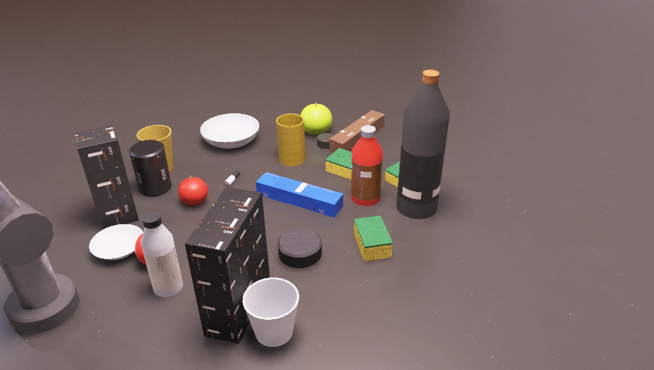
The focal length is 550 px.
Question: How far away does the mug at (x=291, y=139) sit from the point where this was shot, in centimeters?
Answer: 129 cm

Question: Which is more close to camera, the bowl at (x=230, y=130) or the bottle at (x=423, y=149)?
Answer: the bottle

Question: Give me the depth of pixel (x=105, y=167). (in centimeters)
Answer: 107 cm

Question: What's the range from the camera to pixel (x=289, y=151), in centimeters?
Answer: 130 cm

Question: Can you tell how far pixel (x=294, y=316) is from the camera, in centimeters?
Answer: 87 cm

Question: please estimate depth for pixel (x=58, y=108)
(in centimeters)
Answer: 159 cm

Question: Farther one, pixel (x=37, y=16) or pixel (x=506, y=134)?
Answer: pixel (x=37, y=16)

Question: What's the distance from my viewpoint to pixel (x=415, y=45), in centimeters?
Answer: 197 cm

